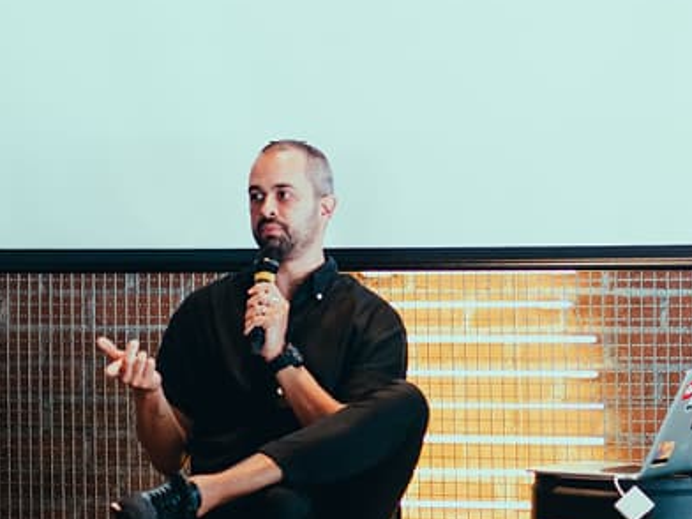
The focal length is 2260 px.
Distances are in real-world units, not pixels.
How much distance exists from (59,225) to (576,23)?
1.39m

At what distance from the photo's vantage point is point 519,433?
5.44 meters

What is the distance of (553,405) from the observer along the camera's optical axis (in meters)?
5.42

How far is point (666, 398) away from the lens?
5.36m

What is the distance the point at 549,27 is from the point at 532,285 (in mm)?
614

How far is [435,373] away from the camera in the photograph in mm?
5493

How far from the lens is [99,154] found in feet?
18.6

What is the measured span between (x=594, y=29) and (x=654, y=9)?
15 centimetres

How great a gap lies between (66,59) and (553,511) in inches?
73.1

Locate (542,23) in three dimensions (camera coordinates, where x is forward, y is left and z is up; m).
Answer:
(5.40, -0.47, 0.56)

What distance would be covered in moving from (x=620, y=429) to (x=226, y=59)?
4.32 feet

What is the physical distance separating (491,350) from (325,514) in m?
0.80

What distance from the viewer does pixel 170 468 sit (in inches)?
197

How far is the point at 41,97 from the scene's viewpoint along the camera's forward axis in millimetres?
5698

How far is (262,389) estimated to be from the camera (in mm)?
4944

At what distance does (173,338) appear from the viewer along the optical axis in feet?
16.8

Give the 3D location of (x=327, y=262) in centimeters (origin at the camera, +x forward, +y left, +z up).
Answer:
(503, 4, -1)

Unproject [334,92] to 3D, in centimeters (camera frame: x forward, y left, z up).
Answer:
(551, 3, 41)
